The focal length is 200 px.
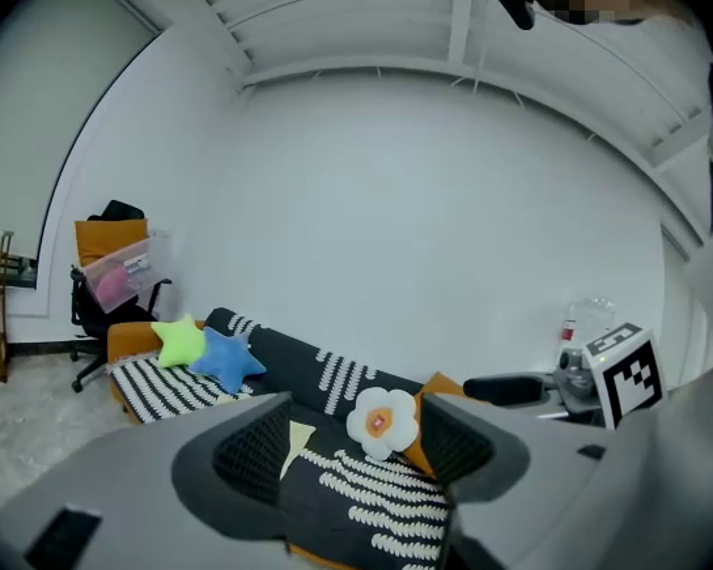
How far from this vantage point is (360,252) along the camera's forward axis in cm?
101.5

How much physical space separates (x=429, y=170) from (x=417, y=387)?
3.733 ft

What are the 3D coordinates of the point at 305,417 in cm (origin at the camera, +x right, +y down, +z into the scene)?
(-22.6, 58.7, 74.4)

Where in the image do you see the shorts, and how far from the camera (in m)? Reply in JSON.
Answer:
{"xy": [298, 439], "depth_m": 0.586}

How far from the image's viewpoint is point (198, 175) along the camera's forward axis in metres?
1.389

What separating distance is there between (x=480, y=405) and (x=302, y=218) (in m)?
1.192

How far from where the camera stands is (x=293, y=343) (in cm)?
98.7

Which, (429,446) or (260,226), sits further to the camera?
(260,226)

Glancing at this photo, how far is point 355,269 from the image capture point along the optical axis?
3.312 feet

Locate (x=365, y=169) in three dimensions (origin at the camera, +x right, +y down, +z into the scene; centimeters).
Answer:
(5.4, -67.6, 106.9)

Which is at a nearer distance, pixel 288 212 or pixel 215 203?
pixel 288 212

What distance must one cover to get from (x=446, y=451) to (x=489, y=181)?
1287mm

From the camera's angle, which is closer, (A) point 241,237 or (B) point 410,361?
(B) point 410,361

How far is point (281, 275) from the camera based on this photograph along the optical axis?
109.2 centimetres

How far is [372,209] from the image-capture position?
3.383 ft

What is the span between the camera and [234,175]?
128.6cm

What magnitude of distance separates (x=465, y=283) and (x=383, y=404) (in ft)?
2.213

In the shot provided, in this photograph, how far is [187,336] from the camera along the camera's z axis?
75.7cm
